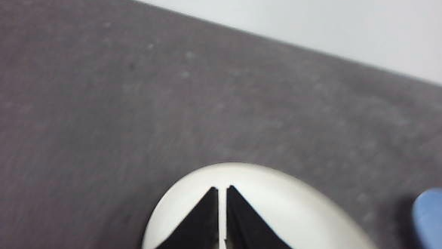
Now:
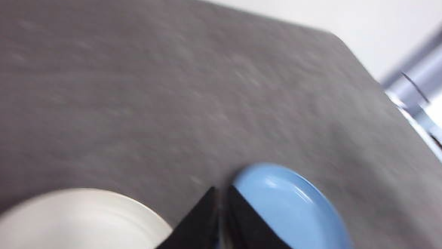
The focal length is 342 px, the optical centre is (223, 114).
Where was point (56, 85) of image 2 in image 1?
[217, 99]
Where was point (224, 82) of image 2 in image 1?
[367, 116]
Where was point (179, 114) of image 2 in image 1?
[329, 135]
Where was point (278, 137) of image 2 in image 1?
out of view
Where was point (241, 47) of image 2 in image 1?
[377, 91]
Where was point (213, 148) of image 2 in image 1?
[371, 169]
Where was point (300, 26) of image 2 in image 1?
[433, 81]
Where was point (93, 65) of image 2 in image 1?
[244, 89]
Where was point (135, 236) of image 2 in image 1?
[310, 231]
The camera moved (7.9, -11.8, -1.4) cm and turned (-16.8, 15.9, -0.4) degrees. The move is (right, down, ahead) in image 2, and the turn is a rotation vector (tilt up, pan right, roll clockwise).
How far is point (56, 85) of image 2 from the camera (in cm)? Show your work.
Match in image 1: (217, 99)
Lens distortion: small
Without the rotation = (217, 99) rotated by (16.8, -15.9, 0.4) degrees = (115, -10)
Parallax in y = -10 − 85 = -95 px
Pixels from centre = -10 − 114 = -124 px
Depth = (focal length × move down − pixels from centre × move ahead) ÷ parallax = (342 × (-11.8) − (-124) × (-1.4)) ÷ (-95) = (-4035.6 − 173.6) ÷ (-95) = -4209.2 ÷ (-95) = 44.3 cm
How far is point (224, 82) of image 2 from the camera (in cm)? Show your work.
Match in image 1: (367, 116)
Lens distortion: small
Without the rotation = (367, 116) rotated by (16.8, -15.9, 0.4) degrees = (268, 17)
Parallax in y = 17 − 82 = -65 px
Pixels from centre = 17 − 114 = -97 px
Depth = (focal length × move down − pixels from centre × move ahead) ÷ parallax = (342 × (-11.8) − (-97) × (-1.4)) ÷ (-65) = (-4035.6 − 135.8) ÷ (-65) = -4171.4 ÷ (-65) = 64.2 cm
